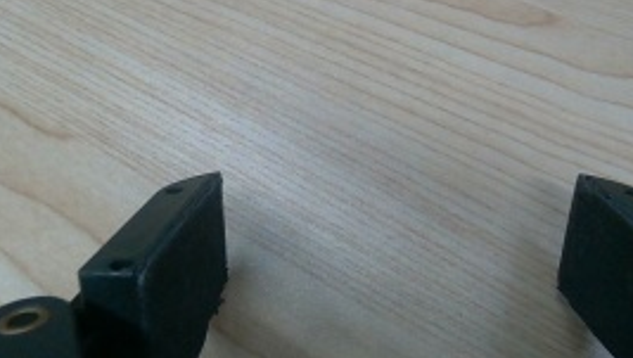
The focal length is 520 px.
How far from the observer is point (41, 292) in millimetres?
107

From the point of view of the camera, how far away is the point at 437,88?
128 millimetres

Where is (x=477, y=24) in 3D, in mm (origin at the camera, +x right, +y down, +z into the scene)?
(44, -42, 138)

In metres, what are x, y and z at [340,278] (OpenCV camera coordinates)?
(0.005, 0.020, 0.105)

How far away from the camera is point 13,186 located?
0.395 ft

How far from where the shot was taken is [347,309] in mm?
102

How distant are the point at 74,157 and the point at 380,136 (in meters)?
0.07

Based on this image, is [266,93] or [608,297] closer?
[608,297]

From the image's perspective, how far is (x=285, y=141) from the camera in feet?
0.40

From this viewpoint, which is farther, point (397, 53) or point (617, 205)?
point (397, 53)

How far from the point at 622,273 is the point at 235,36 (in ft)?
0.35

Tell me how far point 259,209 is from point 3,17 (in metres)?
0.10

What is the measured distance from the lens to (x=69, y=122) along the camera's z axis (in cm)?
12.8

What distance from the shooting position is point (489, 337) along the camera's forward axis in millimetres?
97

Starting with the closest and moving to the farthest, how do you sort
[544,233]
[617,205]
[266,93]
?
[617,205] → [544,233] → [266,93]

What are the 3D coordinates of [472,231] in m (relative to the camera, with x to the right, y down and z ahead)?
(0.034, 0.011, 0.108)

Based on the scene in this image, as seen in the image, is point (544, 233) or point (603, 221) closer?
point (603, 221)

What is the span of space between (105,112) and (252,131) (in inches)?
1.47

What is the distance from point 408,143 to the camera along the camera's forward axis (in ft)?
0.39

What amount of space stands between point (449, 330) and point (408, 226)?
23 millimetres

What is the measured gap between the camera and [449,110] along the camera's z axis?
0.408 feet

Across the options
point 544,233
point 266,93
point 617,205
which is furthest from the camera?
point 266,93

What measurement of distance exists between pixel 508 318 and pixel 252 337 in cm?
5.0
